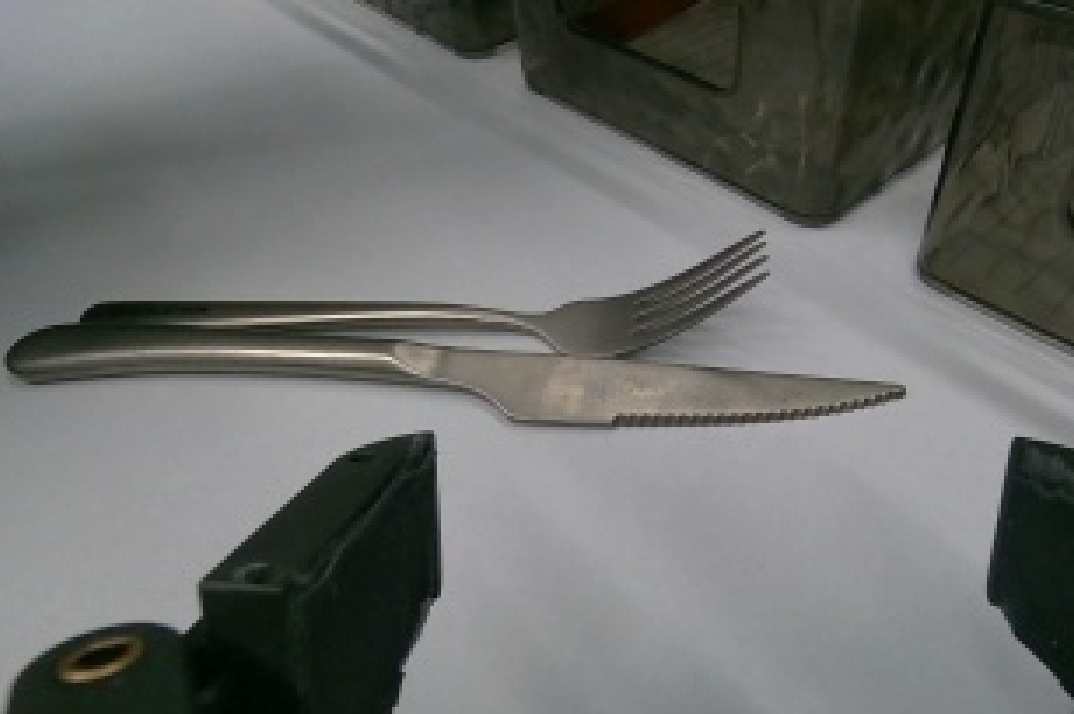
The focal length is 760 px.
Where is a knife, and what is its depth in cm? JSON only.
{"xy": [543, 390], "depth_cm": 19.1}
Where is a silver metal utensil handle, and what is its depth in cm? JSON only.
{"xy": [82, 351], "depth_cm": 20.0}
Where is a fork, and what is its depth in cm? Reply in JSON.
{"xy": [599, 327], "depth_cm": 20.1}
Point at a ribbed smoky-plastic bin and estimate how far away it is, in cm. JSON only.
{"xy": [792, 96], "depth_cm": 21.0}
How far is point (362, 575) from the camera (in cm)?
7.4
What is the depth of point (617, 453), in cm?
17.7
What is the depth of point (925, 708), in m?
0.134
